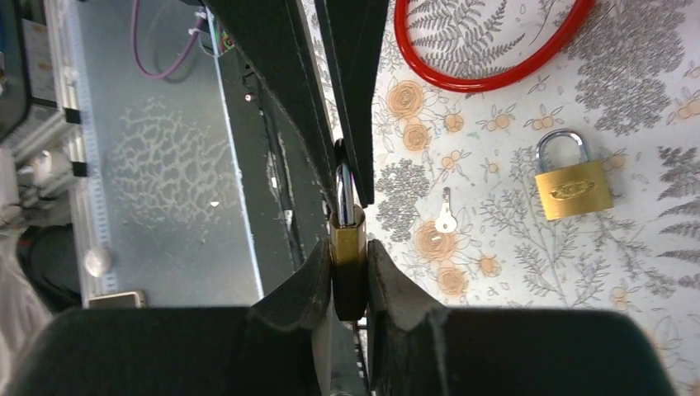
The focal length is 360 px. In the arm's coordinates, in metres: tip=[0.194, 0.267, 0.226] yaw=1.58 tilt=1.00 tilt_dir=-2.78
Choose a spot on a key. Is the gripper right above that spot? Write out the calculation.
Key: at (446, 222)
Where the gripper would land: (462, 228)
Gap right in the image ≈ -0.015 m
Gap up in the image ≈ 0.006 m
Image right, in the arm's axes = (cos(yaw), sin(yaw)) = (cos(1.58), sin(1.58)) = (-0.009, 1.000)
Image up, in the arm's axes = (-sin(yaw), cos(yaw)) = (-1.000, -0.009)
Move = gap right * image right + gap up * image up = -0.015 * (-0.009, 1.000) + 0.006 * (-1.000, -0.009) = (-0.006, -0.015) m
Target = tip + move = (0.194, 0.267) + (-0.006, -0.015) = (0.188, 0.252) m
Distance to move = sqrt((-0.006)^2 + (-0.015)^2) = 0.016 m
Lined up (within 0.02 m)? 0.016 < 0.02, so yes
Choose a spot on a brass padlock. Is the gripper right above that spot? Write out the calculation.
Brass padlock: at (572, 186)
Where the gripper would land: (462, 228)
Gap right in the image ≈ 0.091 m
Gap up in the image ≈ 0.035 m
Image right, in the arm's axes = (cos(yaw), sin(yaw)) = (cos(1.58), sin(1.58)) = (-0.009, 1.000)
Image up, in the arm's axes = (-sin(yaw), cos(yaw)) = (-1.000, -0.009)
Move = gap right * image right + gap up * image up = 0.091 * (-0.009, 1.000) + 0.035 * (-1.000, -0.009) = (-0.036, 0.091) m
Target = tip + move = (0.194, 0.267) + (-0.036, 0.091) = (0.158, 0.358) m
Distance to move = sqrt((-0.036)^2 + 0.091^2) = 0.098 m
Lined up (within 0.02 m)? 0.098 >= 0.02, so no
